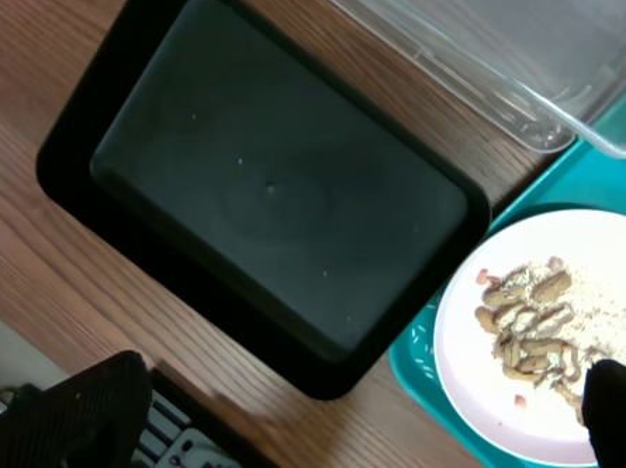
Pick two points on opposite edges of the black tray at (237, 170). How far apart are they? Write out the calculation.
Physical size: about 27.3 cm
Edges: (94, 59), (417, 310)
Size in pixels = sqrt((417 - 94)^2 + (310 - 59)^2) = 409 px
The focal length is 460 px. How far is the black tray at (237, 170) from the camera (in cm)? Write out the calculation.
Distance from the camera = focal length * physical size / size in pixels = 460 * 27.3 / 409 = 30.7 cm
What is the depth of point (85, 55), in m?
0.333
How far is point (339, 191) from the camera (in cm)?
33.0
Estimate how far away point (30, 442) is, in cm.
6.3
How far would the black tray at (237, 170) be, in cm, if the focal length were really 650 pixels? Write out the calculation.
Distance from the camera = focal length * physical size / size in pixels = 650 * 27.3 / 409 = 43.4 cm
